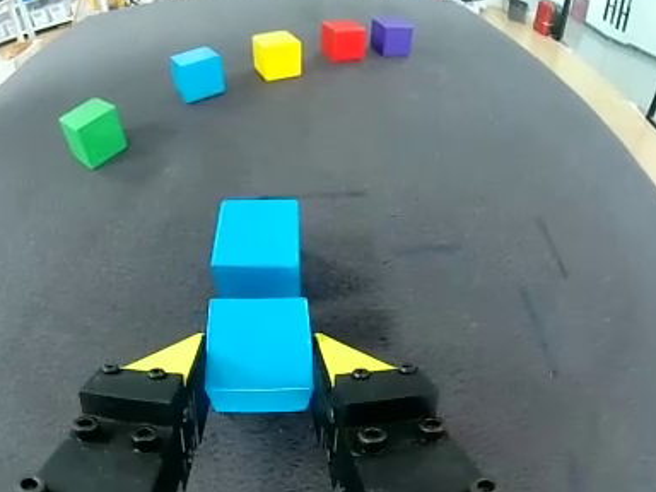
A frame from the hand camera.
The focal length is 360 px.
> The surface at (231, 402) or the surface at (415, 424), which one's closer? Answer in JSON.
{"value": "surface at (415, 424)"}
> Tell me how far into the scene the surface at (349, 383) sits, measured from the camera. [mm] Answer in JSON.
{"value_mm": 77}
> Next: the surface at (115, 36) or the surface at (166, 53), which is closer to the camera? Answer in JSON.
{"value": "surface at (166, 53)"}
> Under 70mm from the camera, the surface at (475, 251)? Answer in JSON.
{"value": false}
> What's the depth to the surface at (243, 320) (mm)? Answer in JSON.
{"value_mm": 101}
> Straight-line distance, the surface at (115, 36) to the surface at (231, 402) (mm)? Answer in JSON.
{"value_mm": 457}
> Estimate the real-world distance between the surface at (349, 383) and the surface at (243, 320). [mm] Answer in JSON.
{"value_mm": 39}
